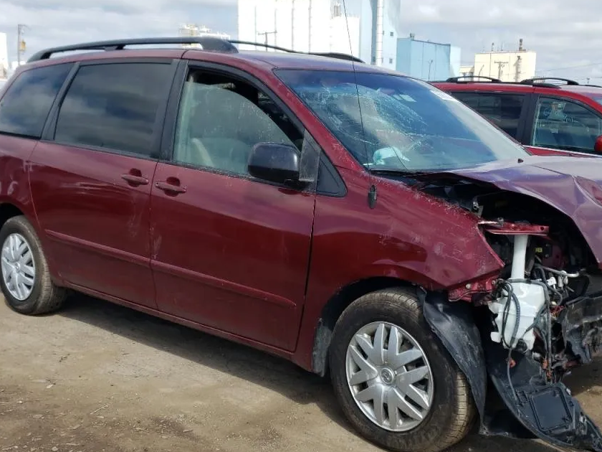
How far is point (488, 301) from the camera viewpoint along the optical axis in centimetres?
323

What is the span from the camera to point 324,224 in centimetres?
362

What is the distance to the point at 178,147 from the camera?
4.38 metres

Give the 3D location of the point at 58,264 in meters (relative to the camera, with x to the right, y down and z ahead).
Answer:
(-1.69, 0.27, 5.27)

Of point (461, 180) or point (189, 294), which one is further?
point (189, 294)

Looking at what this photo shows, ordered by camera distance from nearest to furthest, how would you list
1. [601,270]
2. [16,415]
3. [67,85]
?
[601,270]
[16,415]
[67,85]

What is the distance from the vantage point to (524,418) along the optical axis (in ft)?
10.2

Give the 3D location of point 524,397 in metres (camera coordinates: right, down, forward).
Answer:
(0.98, 0.76, 3.18)

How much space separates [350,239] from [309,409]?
1.09 m

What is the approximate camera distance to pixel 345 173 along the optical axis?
3.62 metres

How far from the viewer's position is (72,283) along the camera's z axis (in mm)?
5218

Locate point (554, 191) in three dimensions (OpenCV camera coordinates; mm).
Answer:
(1151, -159, 3297)

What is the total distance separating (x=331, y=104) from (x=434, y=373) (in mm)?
1556

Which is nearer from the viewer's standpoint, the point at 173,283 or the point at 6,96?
the point at 173,283

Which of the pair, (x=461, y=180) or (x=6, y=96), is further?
(x=6, y=96)

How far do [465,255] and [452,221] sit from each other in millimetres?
173

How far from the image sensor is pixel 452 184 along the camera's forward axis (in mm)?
3434

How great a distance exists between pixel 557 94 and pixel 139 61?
4.49 meters

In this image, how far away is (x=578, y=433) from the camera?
9.99 ft

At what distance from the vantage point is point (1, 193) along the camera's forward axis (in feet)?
18.3

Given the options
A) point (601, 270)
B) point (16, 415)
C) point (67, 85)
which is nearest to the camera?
point (601, 270)

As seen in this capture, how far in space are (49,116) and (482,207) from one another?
10.9 feet

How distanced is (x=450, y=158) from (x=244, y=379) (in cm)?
180
